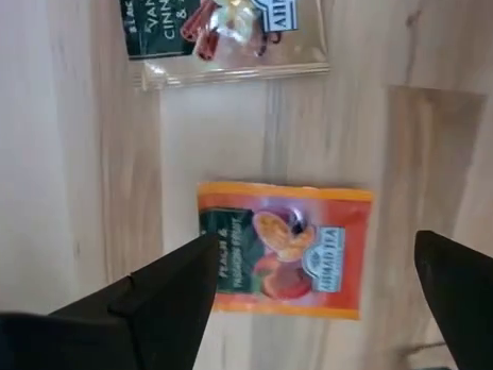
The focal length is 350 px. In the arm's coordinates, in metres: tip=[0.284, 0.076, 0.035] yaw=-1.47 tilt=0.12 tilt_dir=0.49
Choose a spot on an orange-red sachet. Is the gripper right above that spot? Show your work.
Orange-red sachet: at (285, 250)
Going straight down, the gripper lands at: (316, 210)
Offset right in the image ~ -0.014 m
Offset up in the image ~ -0.019 m
Image right, in the arm's axes = (cos(yaw), sin(yaw)) = (cos(-1.47), sin(-1.47)) = (0.101, -0.995)
Image up, in the arm's axes = (-sin(yaw), cos(yaw)) = (0.995, 0.101)
Move = offset right * image right + offset up * image up = -0.014 * (0.101, -0.995) + (-0.019) * (0.995, 0.101) = (-0.020, 0.012) m
Goal = tip + move = (0.284, 0.076) + (-0.020, 0.012) = (0.264, 0.088) m
Length of the move = sqrt((-0.020)**2 + 0.012**2) = 0.023 m
Lined up (within 0.02 m)? 0.023 >= 0.02, so no
